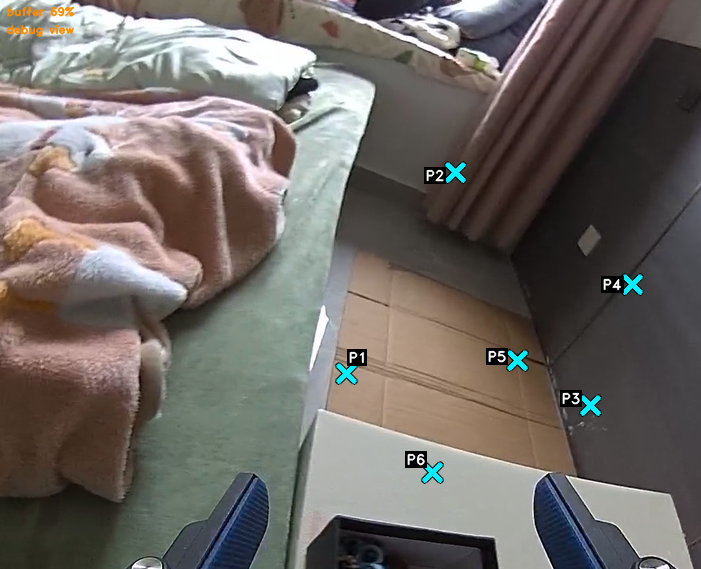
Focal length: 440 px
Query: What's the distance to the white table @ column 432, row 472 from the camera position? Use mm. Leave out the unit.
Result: 323
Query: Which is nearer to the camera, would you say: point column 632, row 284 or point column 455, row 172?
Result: point column 632, row 284
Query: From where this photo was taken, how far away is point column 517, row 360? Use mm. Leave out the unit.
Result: 1285
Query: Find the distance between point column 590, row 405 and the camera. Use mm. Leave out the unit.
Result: 1046
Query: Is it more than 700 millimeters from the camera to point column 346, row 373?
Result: Yes.
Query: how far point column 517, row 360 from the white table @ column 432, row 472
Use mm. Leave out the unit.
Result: 1066
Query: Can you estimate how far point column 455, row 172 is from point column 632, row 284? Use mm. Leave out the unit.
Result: 758
